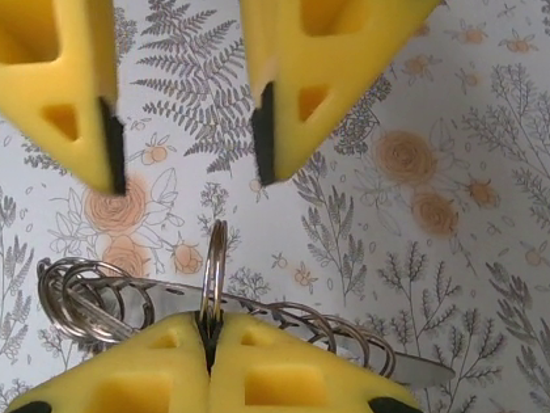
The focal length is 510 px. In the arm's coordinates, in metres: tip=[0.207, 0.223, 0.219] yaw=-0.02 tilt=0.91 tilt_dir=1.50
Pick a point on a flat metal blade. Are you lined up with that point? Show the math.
Flat metal blade: pixel (407, 361)
Spot straight below the gripper: (181, 385)
Error right in the picture ≈ 0.127 m
Error up in the picture ≈ 0.010 m
Picture right, in the arm's axes = (cos(yaw), sin(yaw)) = (cos(-0.02), sin(-0.02)) = (1.000, -0.020)
Picture up, in the arm's axes = (-sin(yaw), cos(yaw)) = (0.020, 1.000)
Move = error right × picture right + error up × picture up = 0.127 × (1.000, -0.020) + 0.010 × (0.020, 1.000) = (0.127, 0.007) m
Target = tip + move = (0.207, 0.223) + (0.127, 0.007) = (0.334, 0.230) m
Distance to move = √(0.127² + 0.007²) = 0.127 m
Lined up (within 0.02 m)? 0.127 ≥ 0.02, so no
